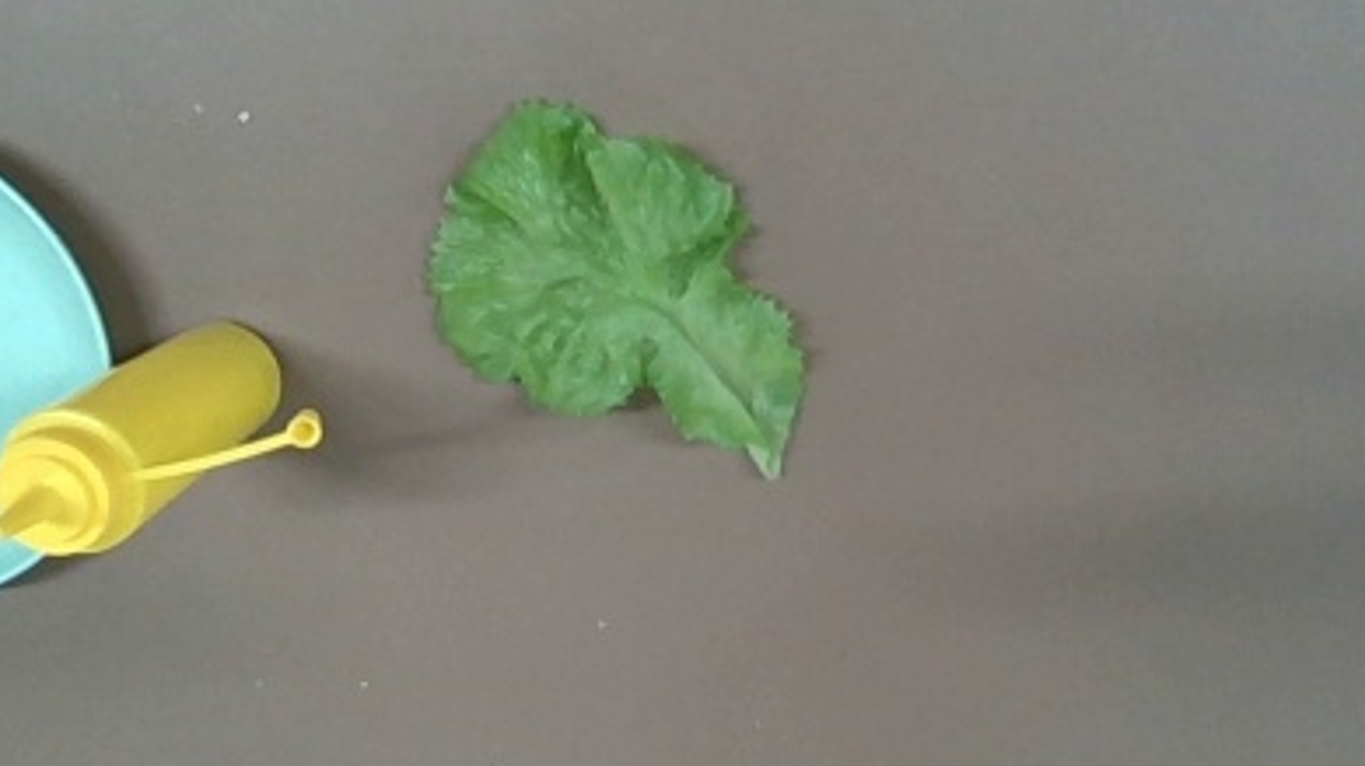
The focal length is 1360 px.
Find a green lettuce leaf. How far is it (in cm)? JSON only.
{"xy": [582, 257], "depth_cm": 51.8}
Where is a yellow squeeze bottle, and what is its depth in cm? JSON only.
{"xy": [92, 466], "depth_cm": 40.2}
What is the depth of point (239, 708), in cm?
59.1
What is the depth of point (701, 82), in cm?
50.8
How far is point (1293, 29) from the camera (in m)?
0.492
